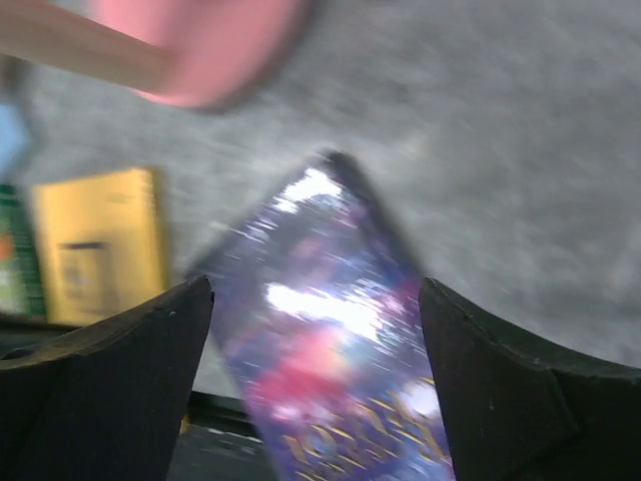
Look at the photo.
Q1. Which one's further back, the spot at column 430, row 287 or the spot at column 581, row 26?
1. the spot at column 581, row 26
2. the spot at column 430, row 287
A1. 1

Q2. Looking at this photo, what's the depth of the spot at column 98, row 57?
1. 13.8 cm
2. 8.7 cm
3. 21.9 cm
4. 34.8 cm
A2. 3

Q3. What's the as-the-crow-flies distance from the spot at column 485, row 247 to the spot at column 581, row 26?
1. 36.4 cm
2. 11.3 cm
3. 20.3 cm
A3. 2

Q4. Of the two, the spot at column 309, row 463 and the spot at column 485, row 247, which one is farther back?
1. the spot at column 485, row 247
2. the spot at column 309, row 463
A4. 2

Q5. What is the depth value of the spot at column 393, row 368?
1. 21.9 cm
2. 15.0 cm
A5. 1

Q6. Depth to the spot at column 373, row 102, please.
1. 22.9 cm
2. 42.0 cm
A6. 1

